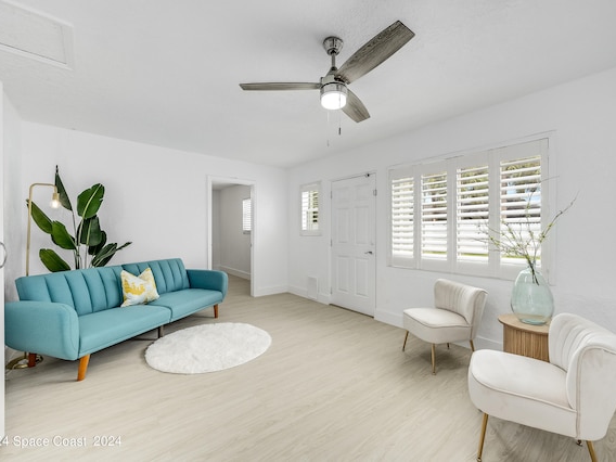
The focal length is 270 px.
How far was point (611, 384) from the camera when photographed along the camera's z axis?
1.24 metres

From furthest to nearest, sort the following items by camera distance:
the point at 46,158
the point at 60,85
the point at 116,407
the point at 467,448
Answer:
the point at 46,158
the point at 60,85
the point at 116,407
the point at 467,448

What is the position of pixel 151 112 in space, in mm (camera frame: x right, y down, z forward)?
(-1714, -1304, 3064)

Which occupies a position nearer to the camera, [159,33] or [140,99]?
[159,33]

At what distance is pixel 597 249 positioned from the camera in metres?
2.20

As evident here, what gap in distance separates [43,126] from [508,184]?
5397 millimetres

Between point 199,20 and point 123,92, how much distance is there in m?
1.43

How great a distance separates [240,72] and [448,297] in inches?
115

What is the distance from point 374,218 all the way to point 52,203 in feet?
12.5

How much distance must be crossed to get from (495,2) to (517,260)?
217 cm

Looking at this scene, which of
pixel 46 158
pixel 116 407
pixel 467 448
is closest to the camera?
pixel 467 448

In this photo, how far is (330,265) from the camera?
4817 millimetres

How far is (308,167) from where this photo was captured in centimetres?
526

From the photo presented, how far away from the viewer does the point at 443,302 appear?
9.50 ft

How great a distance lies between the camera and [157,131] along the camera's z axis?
3.67m

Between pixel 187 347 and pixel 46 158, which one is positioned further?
pixel 46 158

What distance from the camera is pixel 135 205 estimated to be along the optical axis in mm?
4130

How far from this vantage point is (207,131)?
3.65 metres

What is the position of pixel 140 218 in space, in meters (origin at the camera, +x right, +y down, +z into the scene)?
(-2.50, -0.18, 4.17)

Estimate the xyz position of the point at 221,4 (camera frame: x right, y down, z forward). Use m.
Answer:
(-0.49, -1.29, 1.58)

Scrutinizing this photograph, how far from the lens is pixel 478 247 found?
288cm

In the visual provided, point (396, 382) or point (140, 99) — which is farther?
point (140, 99)

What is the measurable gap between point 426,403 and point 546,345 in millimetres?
969
